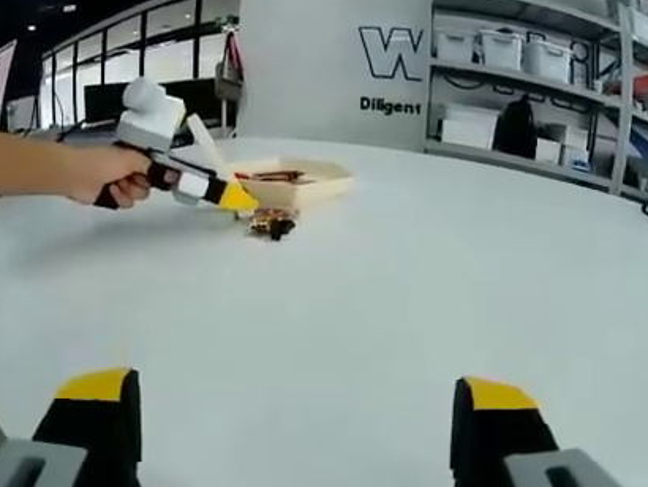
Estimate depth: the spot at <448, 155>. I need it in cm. 209.0cm from the camera.
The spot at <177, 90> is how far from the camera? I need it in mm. Maybe 2543mm.
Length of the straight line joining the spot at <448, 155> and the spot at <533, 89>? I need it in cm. Somewhere around 99.5cm.
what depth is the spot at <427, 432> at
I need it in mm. Looks like 145mm.
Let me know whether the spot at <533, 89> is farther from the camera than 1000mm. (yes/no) yes
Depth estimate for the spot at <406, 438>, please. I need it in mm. Estimated at 142mm.
